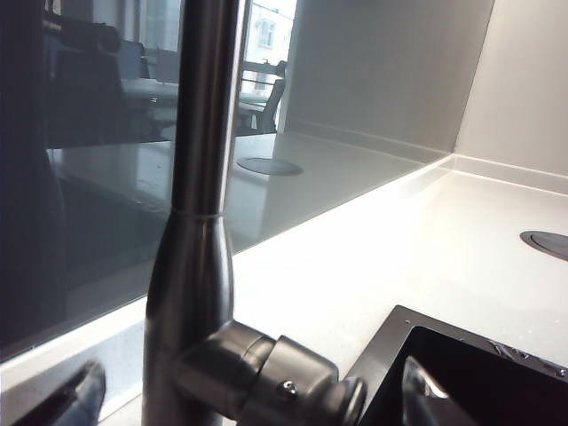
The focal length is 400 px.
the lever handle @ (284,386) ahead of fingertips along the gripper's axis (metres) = 0.041
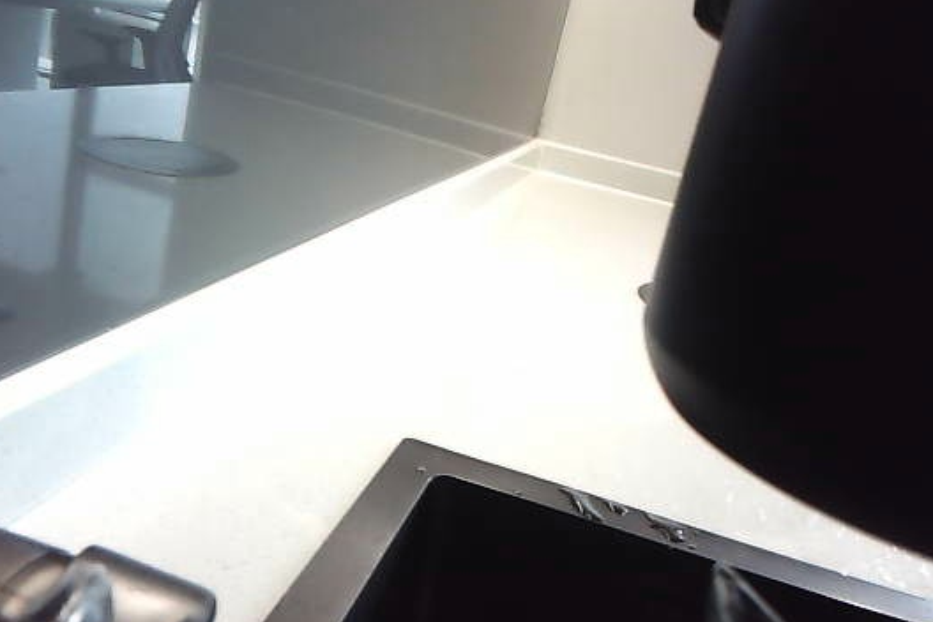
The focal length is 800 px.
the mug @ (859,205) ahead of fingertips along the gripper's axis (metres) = 0.019
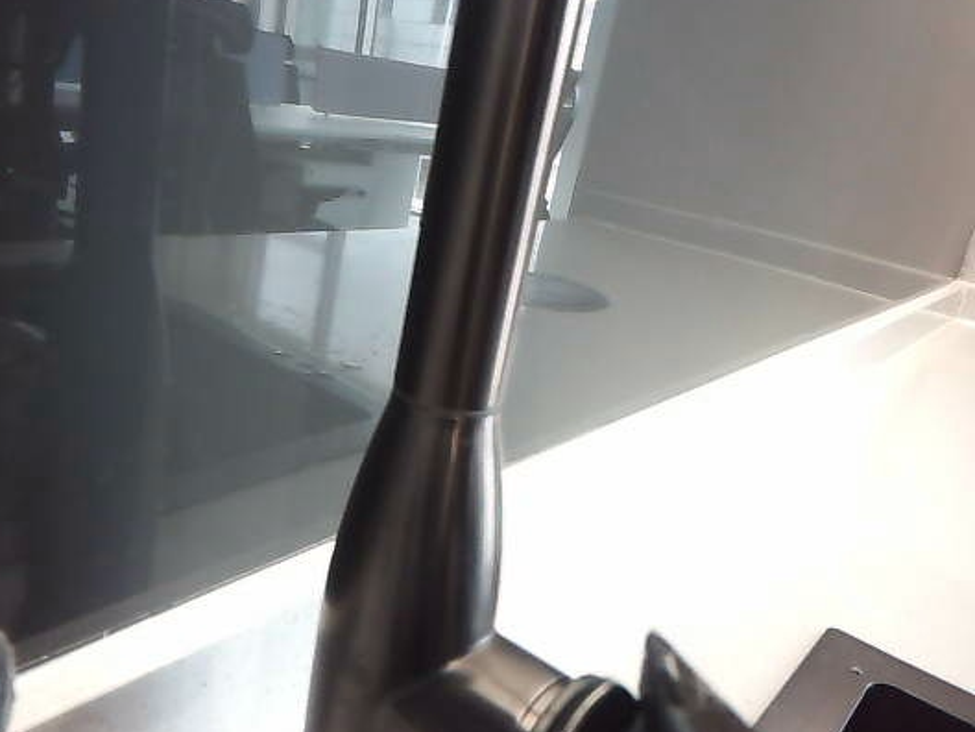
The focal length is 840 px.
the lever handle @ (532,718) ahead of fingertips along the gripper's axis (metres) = 0.045
